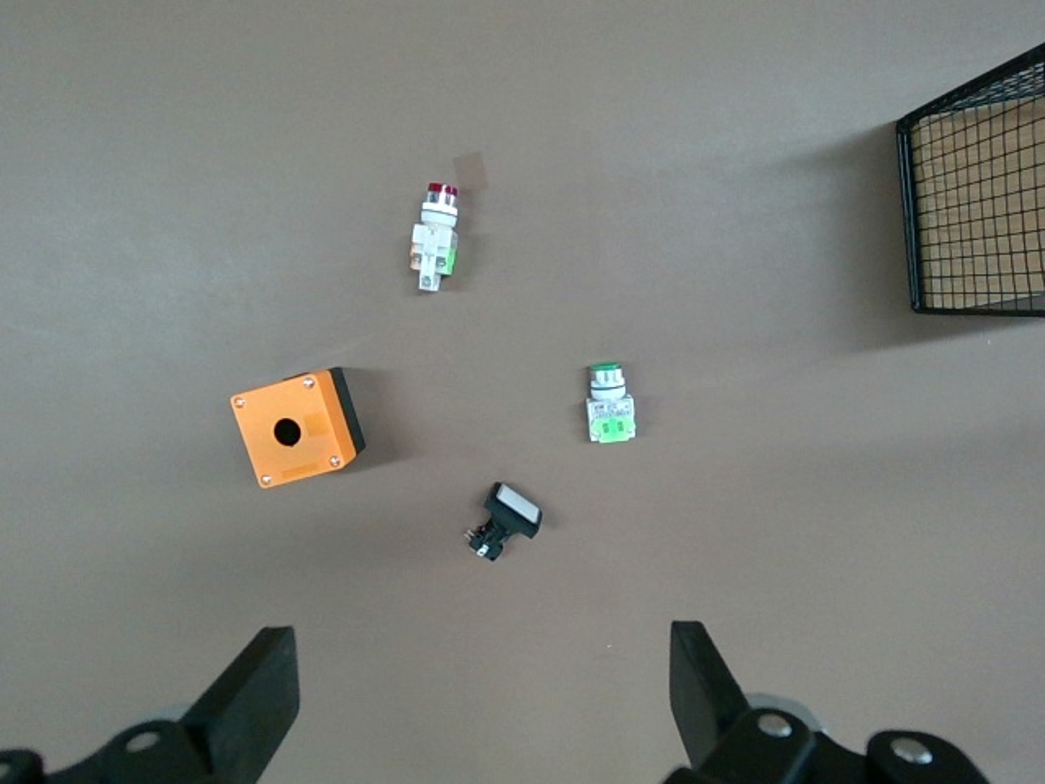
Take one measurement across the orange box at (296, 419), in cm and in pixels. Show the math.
Actual size ~ 7.6 cm
Edges: (285, 381), (313, 475)
Size in pixels = sqrt((313 - 285)**2 + (475 - 381)**2) = 98 px
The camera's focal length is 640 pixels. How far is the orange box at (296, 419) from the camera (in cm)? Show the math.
Depth = focal length * actual size / size in pixels = 640 * 7.6 / 98 = 49.6 cm
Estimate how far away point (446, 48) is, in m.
0.501
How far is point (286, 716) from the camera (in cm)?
14.4
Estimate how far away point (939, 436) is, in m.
0.542
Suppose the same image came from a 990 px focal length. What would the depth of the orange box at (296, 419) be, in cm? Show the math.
Depth = focal length * actual size / size in pixels = 990 * 7.6 / 98 = 76.8 cm
